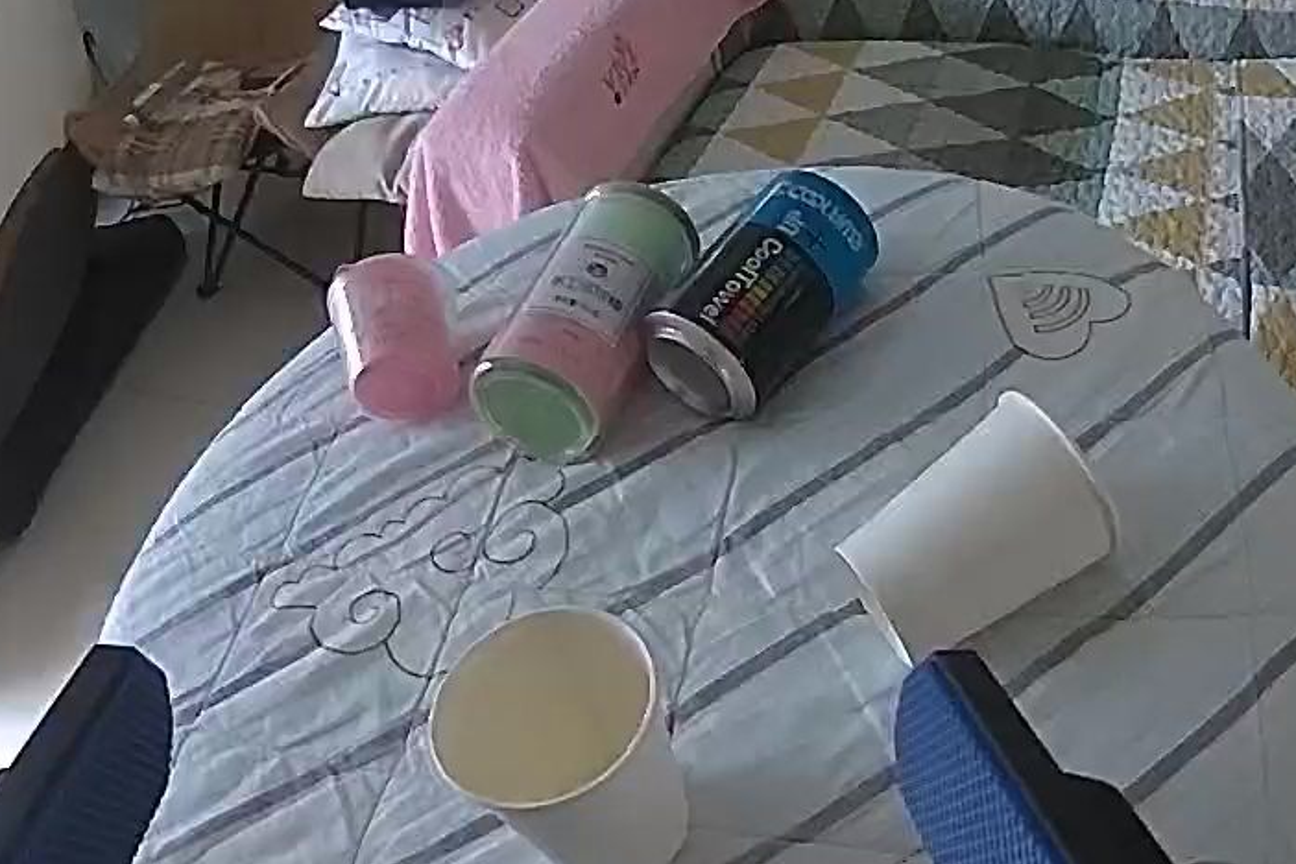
The span of the green-and-pink canister from edge to edge is 5.6 cm.
In the real scene, the pink cup near <388, 301> and the green-and-pink canister near <552, 377> are separated by 12.3 cm, point to point.
The true length of the green-and-pink canister, not its pixel size, is 15.1 cm.
The green-and-pink canister and the white paper cup near <543, 726> differ in depth, and the closer of them is the white paper cup.
